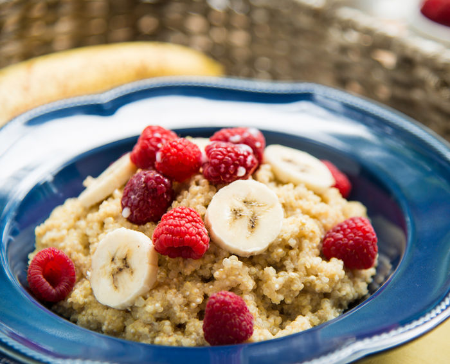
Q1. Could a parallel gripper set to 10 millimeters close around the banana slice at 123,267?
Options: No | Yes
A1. No

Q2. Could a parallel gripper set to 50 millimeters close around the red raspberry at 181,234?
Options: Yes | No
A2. Yes

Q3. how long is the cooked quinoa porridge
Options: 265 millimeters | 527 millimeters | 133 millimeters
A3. 133 millimeters

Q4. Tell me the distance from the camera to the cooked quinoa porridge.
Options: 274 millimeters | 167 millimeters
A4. 274 millimeters

